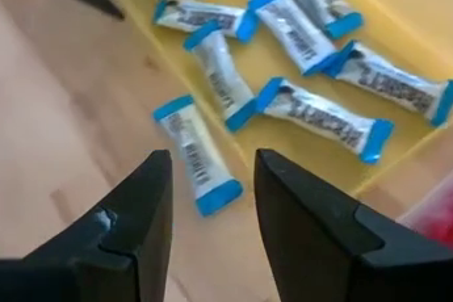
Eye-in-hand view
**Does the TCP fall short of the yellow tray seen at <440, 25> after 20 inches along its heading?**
Nope

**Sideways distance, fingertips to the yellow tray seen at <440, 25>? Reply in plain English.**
With respect to the gripper tips, the lateral displacement of the yellow tray seen at <440, 25> is 7.0 inches right.

